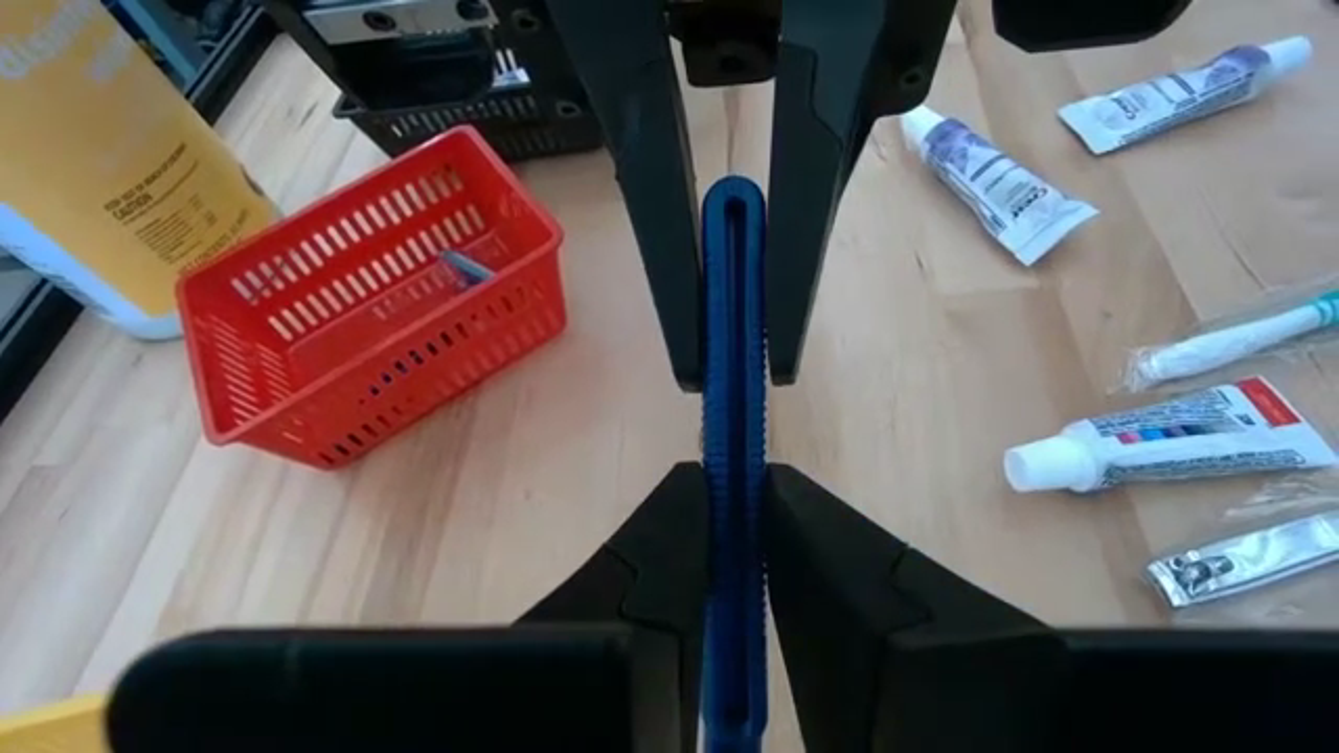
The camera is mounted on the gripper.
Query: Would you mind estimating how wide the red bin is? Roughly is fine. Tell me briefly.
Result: I'd estimate 6 inches.
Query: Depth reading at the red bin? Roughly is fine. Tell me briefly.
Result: I'd say 13 inches.
